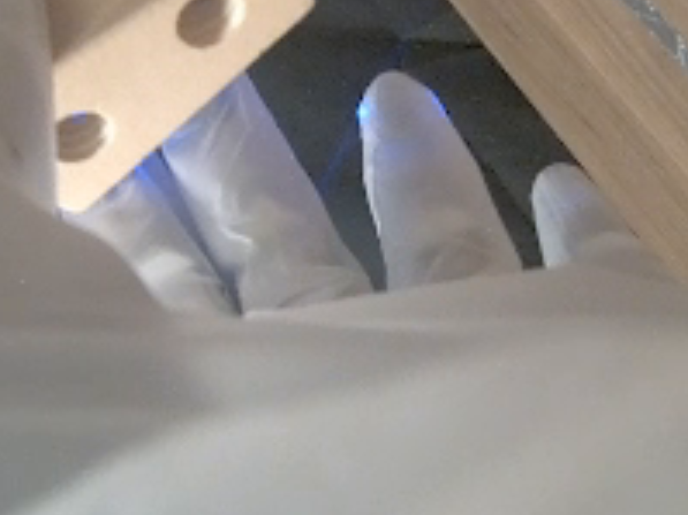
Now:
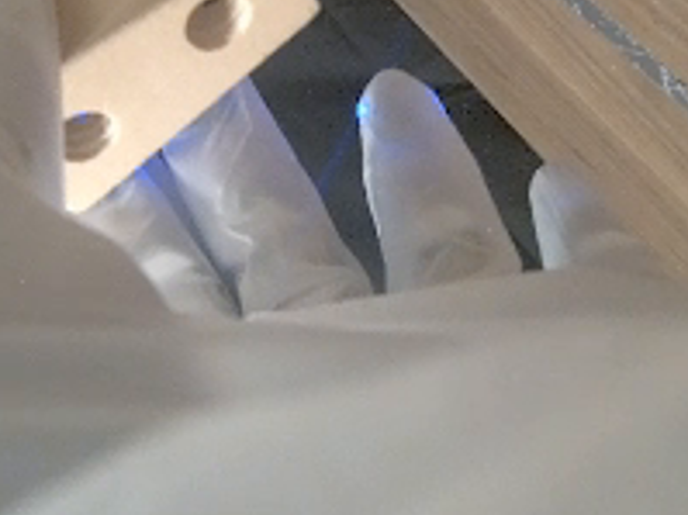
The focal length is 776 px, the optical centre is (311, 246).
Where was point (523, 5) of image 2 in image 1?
out of view
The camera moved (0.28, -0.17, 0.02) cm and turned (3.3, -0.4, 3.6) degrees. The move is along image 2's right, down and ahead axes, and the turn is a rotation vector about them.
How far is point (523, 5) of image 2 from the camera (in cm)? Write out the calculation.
Same point in image 1: out of view, so can't triangulate
Depth ≈ 36.7 cm
